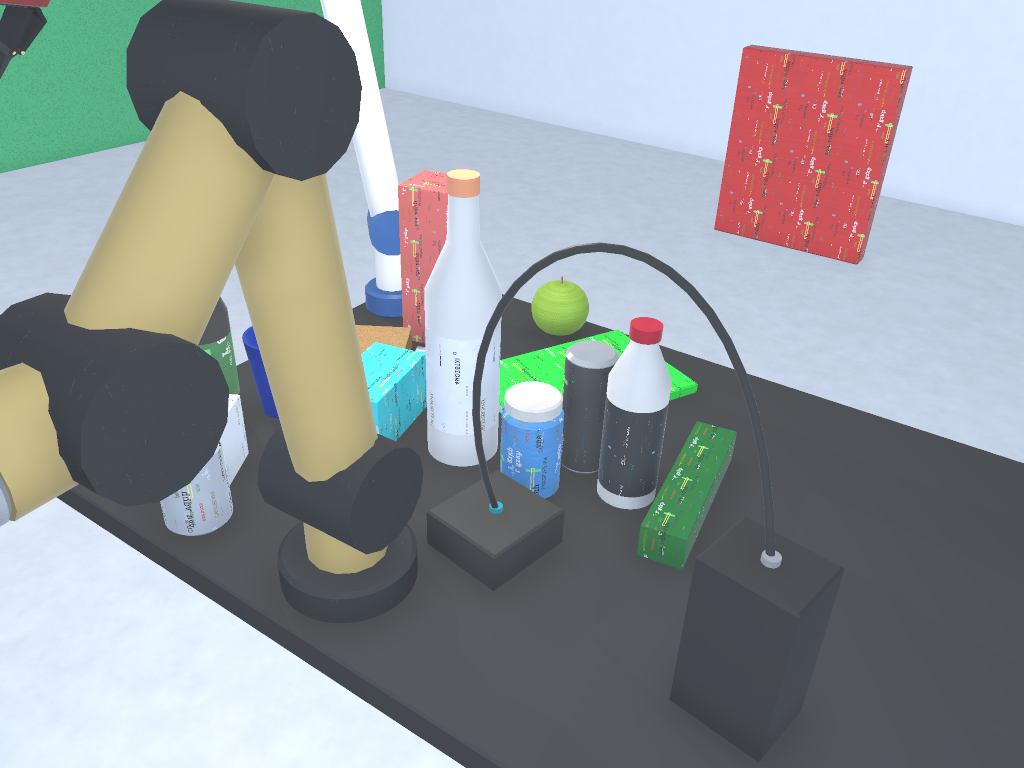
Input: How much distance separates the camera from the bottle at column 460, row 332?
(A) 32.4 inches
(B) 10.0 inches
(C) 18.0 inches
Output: A
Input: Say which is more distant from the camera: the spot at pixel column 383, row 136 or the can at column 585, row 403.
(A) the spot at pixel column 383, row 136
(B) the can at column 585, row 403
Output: A
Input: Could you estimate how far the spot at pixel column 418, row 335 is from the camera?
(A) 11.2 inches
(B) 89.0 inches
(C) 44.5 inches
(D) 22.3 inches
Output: C
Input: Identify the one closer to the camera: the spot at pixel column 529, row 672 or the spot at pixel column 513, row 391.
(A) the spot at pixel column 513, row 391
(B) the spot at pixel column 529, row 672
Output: B
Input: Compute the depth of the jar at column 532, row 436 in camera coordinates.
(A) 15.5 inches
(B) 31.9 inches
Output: B
